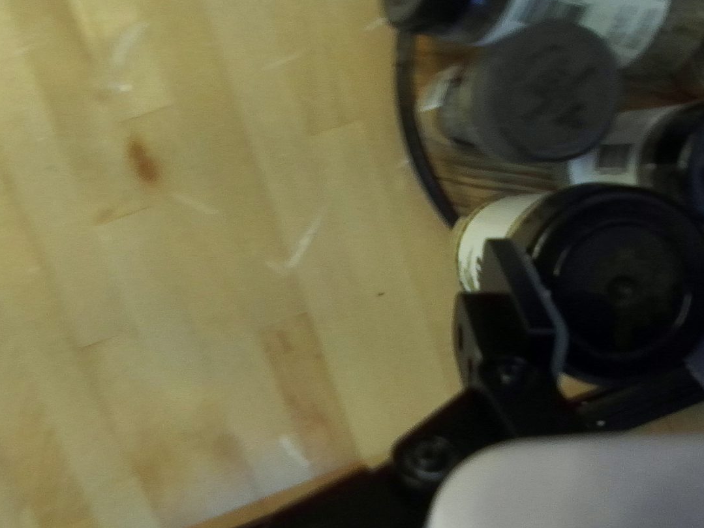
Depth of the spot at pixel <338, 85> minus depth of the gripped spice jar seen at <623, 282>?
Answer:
~182 millimeters.
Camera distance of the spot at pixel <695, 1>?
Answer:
~266 millimeters.
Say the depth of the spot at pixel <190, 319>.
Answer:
~348 millimeters.
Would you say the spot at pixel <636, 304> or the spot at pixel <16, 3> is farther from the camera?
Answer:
The spot at pixel <16, 3>.
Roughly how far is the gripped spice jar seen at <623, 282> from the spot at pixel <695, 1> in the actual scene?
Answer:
~167 millimeters.
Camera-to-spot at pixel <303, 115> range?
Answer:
~339 millimeters.
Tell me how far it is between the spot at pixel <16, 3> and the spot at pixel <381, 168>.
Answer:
~186 millimeters.
